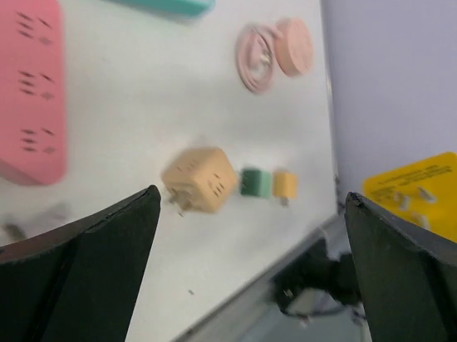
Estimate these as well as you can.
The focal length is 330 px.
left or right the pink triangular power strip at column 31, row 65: Left.
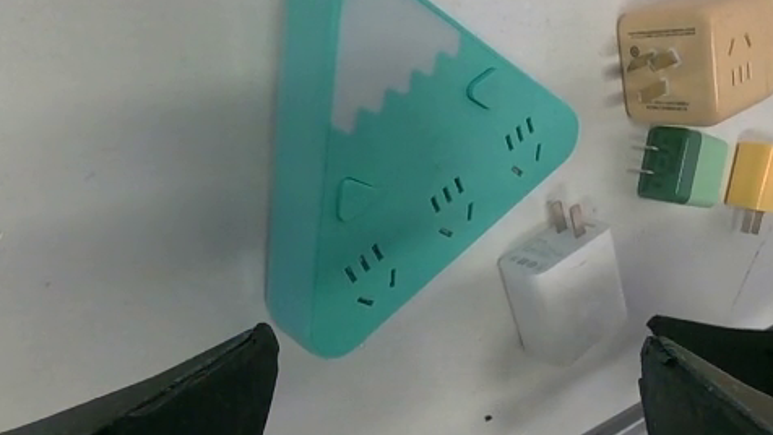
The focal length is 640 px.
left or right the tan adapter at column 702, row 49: Right.
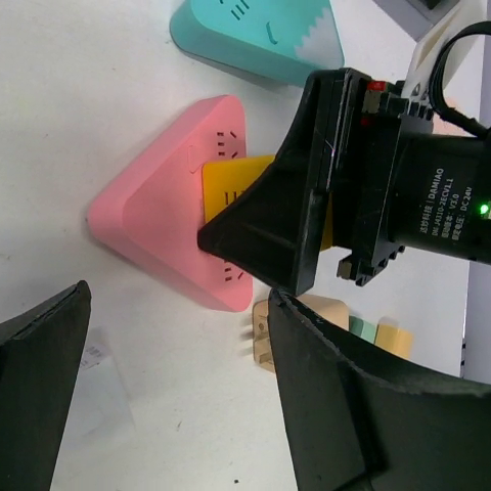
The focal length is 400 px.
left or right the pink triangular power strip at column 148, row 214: Left.
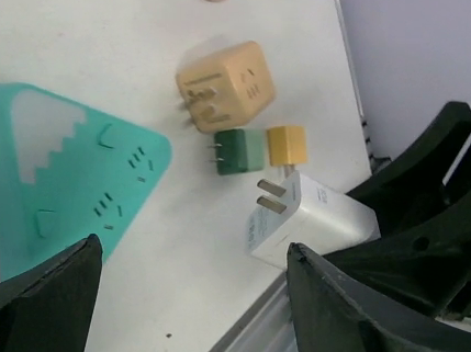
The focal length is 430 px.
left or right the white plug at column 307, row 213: Right.
